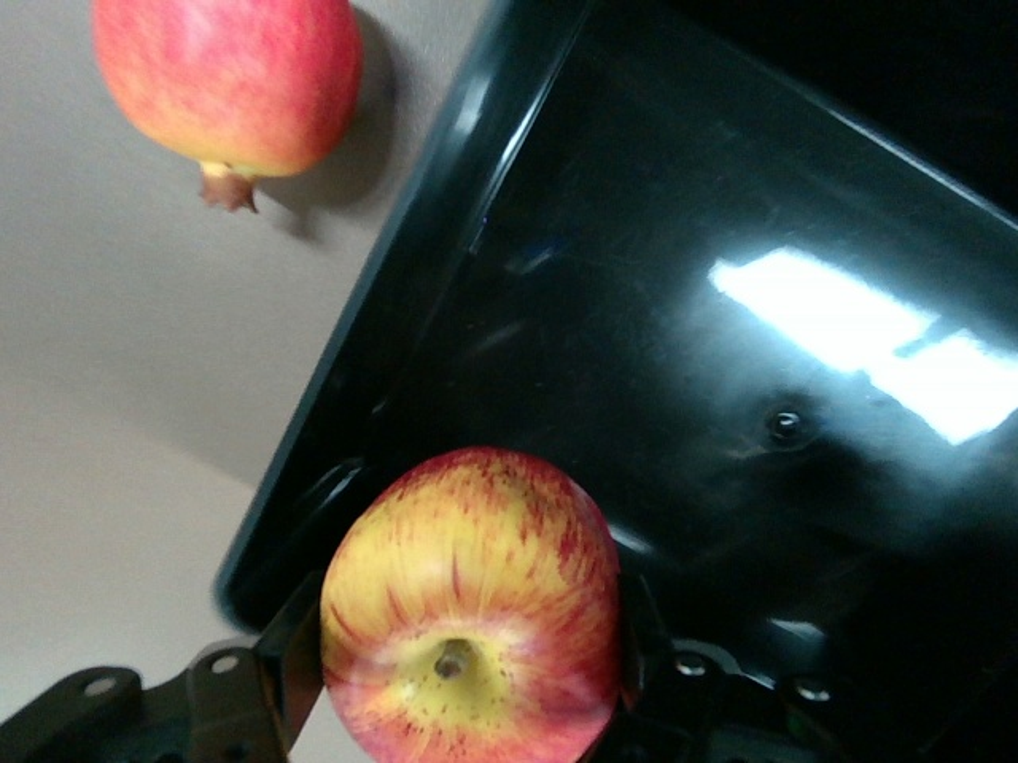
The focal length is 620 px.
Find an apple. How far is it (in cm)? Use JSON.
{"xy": [470, 612], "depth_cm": 12.0}
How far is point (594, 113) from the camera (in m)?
0.230
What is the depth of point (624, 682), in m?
0.134
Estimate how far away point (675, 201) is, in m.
0.237
